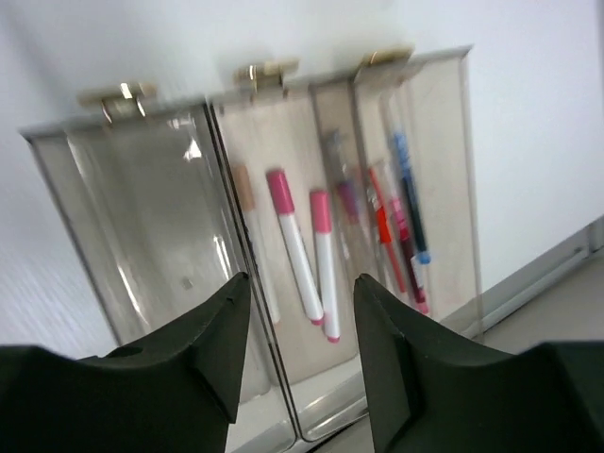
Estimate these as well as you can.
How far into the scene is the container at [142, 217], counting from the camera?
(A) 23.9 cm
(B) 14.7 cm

(A)

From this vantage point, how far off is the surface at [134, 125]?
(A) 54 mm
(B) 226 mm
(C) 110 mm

(B)

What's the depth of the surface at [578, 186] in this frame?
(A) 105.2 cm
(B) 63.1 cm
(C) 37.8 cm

(C)

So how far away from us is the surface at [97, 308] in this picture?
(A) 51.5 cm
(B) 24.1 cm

(B)

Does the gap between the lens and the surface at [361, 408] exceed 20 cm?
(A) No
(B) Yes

(B)

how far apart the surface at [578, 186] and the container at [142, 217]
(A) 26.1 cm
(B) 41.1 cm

(B)

